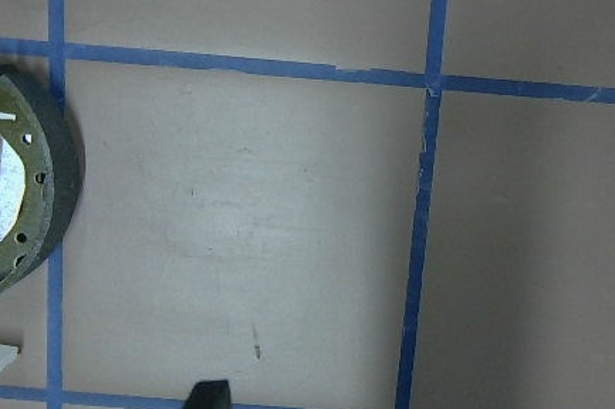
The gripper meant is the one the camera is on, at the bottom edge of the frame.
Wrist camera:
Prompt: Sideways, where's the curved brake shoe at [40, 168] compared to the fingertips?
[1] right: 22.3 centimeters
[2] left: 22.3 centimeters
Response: 2

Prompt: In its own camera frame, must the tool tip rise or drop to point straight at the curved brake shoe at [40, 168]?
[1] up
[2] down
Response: 1

